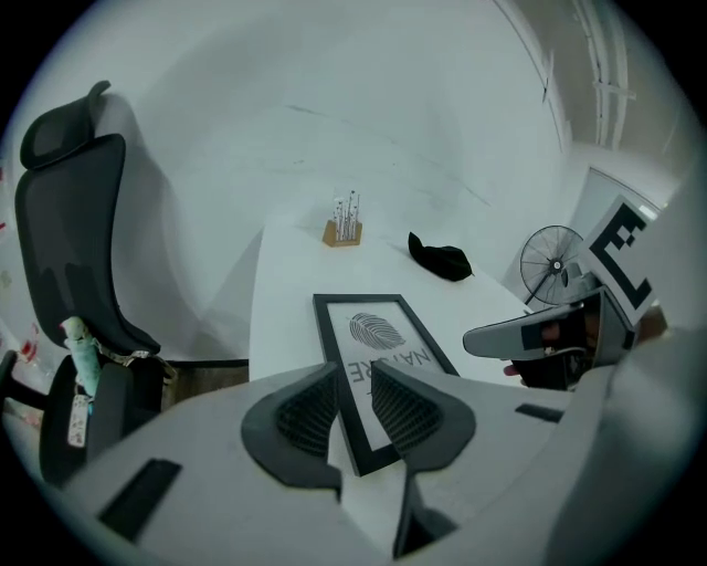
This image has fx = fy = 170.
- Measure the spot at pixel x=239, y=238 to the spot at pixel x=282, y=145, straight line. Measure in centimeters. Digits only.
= 27.3
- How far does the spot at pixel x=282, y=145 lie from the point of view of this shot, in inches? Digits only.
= 12.8
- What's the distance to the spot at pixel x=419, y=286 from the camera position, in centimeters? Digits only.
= 36.8
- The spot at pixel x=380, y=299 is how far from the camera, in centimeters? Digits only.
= 27.2
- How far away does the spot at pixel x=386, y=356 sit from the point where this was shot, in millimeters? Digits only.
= 182
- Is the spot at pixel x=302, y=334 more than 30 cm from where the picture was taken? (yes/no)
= no
